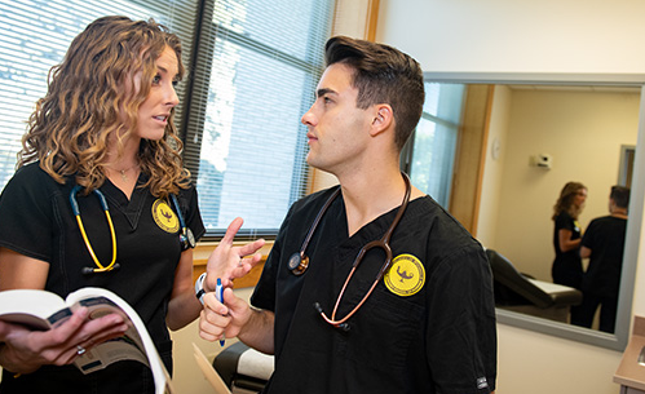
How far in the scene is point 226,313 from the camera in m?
1.15

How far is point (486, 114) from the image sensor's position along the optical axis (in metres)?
3.42

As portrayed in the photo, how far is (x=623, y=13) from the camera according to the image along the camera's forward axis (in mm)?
2890

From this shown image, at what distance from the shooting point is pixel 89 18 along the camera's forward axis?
7.19 feet

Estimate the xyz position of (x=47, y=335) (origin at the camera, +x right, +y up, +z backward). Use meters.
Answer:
(-0.45, -0.22, -0.87)

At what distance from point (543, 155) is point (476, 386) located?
2.61m

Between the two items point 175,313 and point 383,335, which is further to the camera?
point 175,313

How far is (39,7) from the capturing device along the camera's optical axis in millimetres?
2015

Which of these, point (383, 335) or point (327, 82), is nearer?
point (383, 335)

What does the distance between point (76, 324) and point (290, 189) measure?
2649 mm

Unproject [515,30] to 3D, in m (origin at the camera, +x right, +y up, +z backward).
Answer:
(1.18, 1.02, -3.18)

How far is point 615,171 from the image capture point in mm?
3009

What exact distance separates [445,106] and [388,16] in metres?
0.76

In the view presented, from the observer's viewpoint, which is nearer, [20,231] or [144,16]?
[20,231]

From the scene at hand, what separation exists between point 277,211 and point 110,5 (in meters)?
1.59

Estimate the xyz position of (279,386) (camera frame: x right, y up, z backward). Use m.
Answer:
(-0.10, -0.44, -1.23)

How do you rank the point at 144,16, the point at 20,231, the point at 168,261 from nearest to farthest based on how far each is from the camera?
the point at 20,231
the point at 168,261
the point at 144,16

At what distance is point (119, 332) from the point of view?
3.12ft

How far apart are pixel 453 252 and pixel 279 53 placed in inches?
93.8

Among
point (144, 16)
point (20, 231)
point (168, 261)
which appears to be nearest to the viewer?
point (20, 231)

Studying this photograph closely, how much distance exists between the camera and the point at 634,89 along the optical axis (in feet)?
9.59

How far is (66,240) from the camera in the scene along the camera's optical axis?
120 cm

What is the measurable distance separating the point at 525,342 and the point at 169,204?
2462 millimetres
